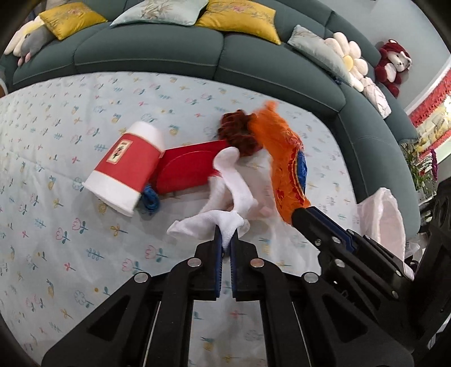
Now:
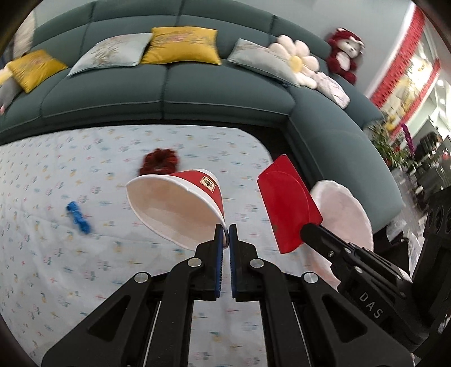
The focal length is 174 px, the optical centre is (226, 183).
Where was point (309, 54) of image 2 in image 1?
[360, 57]
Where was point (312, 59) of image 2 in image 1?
[362, 62]
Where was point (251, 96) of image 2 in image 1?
[308, 84]
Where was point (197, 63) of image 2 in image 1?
[256, 38]
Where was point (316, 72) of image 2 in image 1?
[364, 76]
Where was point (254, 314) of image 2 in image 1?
hidden
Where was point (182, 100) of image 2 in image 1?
[239, 70]
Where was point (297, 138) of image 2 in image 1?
[344, 137]
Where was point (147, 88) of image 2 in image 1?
[203, 50]
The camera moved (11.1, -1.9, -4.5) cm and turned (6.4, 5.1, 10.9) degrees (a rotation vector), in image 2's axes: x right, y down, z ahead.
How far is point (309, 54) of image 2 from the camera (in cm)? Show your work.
In image 1: (360, 57)
Lens distortion: too large to triangulate
Depth ≈ 109.3 cm
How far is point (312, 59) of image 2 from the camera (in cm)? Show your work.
In image 1: (362, 62)
Lens distortion: too large to triangulate
Depth ≈ 106.5 cm
